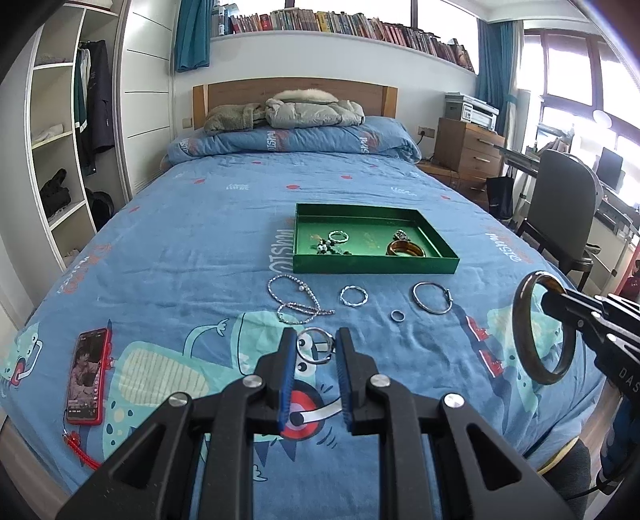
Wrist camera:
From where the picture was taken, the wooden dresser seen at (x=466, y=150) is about 58 in away.
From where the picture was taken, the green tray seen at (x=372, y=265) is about 15 in away.
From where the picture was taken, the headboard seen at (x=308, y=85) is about 56 in away.
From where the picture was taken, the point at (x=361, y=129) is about 51 in away.
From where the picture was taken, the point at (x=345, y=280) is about 15 in away.
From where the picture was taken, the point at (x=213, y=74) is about 51 in away.
